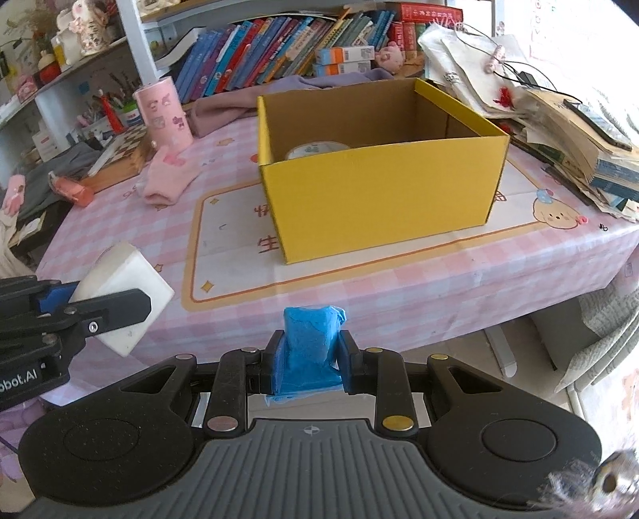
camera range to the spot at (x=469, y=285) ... 28.2 centimetres
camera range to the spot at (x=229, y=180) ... 43.3 centimetres
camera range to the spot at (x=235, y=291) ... 29.1 centimetres
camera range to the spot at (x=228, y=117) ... 59.3 centimetres
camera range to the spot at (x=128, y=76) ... 67.9 centimetres
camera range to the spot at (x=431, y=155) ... 22.7 centimetres
